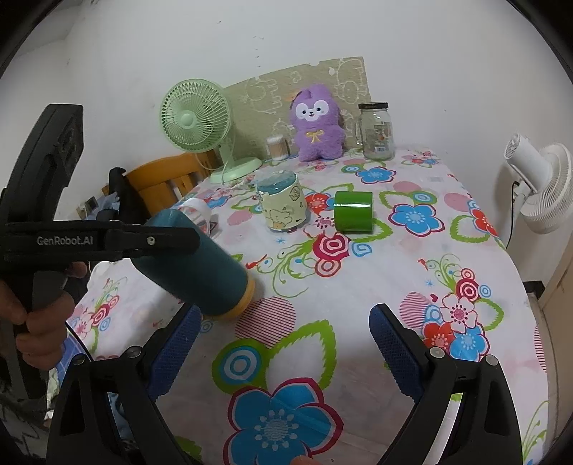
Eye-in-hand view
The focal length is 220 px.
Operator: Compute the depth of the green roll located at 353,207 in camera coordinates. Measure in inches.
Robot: 9.8 inches.
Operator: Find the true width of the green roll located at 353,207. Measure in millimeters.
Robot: I'd estimate 46 millimeters.
